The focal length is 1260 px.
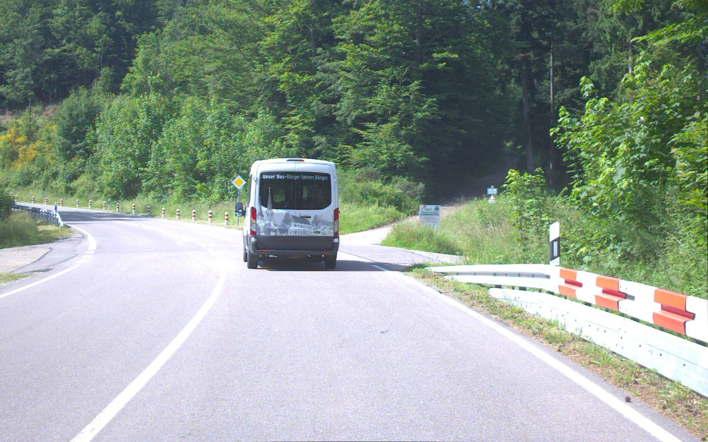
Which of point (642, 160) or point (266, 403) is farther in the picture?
point (642, 160)

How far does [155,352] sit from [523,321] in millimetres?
5146

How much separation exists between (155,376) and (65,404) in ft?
4.94

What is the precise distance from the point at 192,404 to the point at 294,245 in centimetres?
1732

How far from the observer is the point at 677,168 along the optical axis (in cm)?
1860

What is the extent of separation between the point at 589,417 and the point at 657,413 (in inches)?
20.6

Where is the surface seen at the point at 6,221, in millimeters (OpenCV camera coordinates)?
(-16133, 224, 59017)

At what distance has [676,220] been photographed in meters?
17.6

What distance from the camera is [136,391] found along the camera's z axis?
397 inches

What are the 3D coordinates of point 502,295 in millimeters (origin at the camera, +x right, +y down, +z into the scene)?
(2332, 1214, 19497)

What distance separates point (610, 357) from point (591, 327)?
5.91 feet

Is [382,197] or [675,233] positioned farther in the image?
[382,197]

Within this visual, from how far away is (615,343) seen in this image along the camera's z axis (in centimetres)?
1254

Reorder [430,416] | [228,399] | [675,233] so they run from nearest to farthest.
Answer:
[430,416]
[228,399]
[675,233]

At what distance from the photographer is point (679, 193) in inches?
695

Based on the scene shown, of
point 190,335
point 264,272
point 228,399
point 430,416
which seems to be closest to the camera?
point 430,416

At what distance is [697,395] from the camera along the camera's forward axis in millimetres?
9622

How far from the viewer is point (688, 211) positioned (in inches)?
694

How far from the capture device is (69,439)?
26.7 feet

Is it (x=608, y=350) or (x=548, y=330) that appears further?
(x=548, y=330)

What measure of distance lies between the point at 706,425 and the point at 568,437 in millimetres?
986

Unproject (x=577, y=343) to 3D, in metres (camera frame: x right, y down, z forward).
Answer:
(2.35, 1.31, 13.17)

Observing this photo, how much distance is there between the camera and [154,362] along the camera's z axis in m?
11.9
